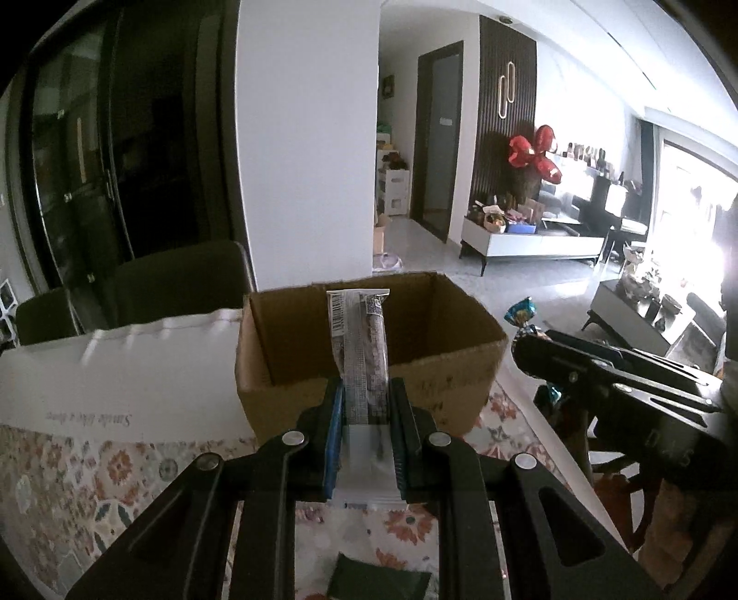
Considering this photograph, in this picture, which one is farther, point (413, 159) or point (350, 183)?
point (413, 159)

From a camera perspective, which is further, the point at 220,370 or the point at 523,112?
the point at 523,112

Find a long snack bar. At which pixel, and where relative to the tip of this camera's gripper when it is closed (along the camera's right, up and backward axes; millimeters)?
[362,365], offset (-1, 12, 6)

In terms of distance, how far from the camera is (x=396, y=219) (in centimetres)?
330.7

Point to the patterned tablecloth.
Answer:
(92, 471)

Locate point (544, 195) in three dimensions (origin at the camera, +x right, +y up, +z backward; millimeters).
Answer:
(1764, 1160, -2211)

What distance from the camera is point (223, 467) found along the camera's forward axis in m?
0.068

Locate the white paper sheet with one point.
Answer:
[116,369]

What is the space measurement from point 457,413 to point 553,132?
2.825m

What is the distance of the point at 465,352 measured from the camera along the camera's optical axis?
0.702 ft

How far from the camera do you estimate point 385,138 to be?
3.363 meters

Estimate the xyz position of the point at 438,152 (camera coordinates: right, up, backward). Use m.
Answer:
(0.783, 1.726, -2.617)

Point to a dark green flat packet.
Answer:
(381, 584)

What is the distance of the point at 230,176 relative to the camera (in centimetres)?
98.5

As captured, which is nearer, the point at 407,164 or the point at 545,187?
the point at 545,187

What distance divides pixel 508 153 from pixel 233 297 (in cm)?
248.1

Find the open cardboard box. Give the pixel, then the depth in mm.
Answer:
[443,383], 227 mm

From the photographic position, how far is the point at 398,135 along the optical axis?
10.335 ft

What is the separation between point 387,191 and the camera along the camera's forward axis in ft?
10.527

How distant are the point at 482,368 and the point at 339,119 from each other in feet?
3.804

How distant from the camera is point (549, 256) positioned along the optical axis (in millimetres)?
2271

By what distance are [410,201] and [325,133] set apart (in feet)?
8.222
